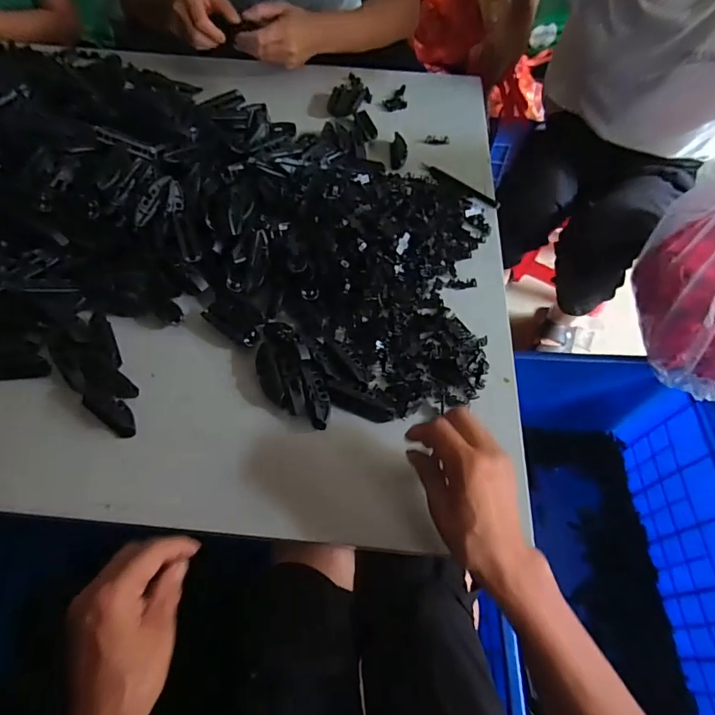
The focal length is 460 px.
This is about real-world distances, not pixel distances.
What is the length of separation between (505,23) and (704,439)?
923 millimetres

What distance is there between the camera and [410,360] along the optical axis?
0.491 m

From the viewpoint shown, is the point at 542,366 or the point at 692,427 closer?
the point at 692,427

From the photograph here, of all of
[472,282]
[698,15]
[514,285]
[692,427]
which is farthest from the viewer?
[514,285]

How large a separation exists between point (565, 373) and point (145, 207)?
85.0 centimetres

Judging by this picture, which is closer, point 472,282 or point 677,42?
point 472,282

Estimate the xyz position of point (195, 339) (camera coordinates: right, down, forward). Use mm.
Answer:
(-172, -19, 495)

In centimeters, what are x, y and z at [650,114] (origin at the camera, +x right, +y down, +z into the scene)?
(51.2, -42.4, 81.1)

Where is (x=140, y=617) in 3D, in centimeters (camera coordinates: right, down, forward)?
(-14.4, 17.3, 30.8)

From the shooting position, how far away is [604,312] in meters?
1.194

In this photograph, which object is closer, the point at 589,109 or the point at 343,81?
the point at 343,81

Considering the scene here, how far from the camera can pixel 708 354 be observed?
67.9 cm

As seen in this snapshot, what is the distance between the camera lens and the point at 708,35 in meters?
0.688

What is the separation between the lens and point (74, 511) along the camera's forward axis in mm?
403

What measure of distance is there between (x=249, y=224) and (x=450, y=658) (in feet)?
1.601

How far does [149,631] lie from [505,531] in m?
0.251

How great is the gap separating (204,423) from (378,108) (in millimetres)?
578

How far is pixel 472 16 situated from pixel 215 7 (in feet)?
2.928

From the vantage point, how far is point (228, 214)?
1.666 feet

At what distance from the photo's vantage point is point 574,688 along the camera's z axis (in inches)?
12.24

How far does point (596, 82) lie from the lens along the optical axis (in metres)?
0.860

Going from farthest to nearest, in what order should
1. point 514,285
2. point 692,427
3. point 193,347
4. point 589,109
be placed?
point 514,285, point 589,109, point 692,427, point 193,347

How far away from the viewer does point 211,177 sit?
1.853 ft
